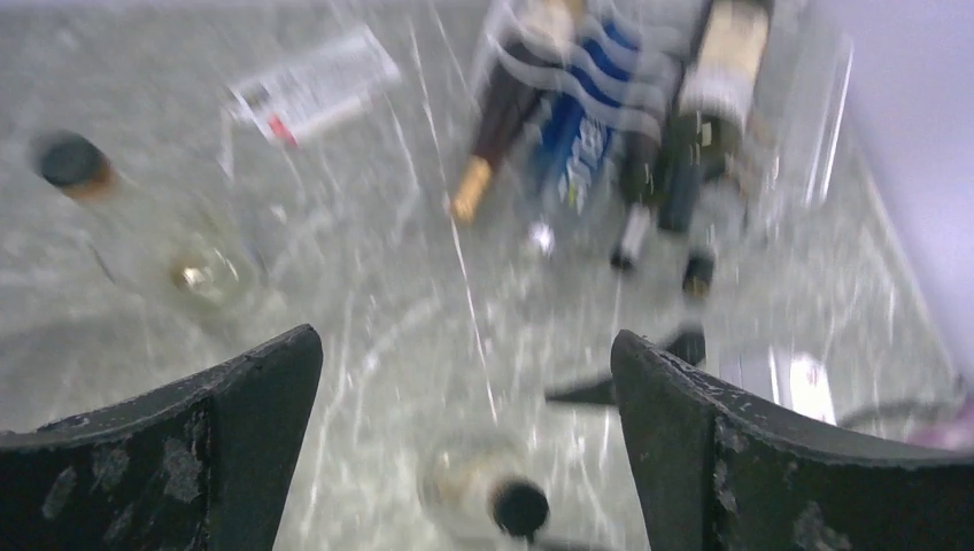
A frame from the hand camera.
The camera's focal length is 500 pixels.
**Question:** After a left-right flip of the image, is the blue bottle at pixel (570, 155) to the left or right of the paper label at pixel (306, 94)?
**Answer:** left

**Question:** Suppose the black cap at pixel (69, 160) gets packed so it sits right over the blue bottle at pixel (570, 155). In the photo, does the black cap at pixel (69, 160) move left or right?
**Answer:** right

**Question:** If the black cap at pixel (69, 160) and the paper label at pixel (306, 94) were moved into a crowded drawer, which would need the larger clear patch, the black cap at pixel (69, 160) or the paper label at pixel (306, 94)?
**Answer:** the paper label

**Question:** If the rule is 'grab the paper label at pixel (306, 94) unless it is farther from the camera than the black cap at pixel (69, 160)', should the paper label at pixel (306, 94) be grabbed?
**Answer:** no

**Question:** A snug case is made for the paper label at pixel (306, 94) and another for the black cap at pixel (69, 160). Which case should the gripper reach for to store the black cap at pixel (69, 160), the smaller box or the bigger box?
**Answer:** the smaller box

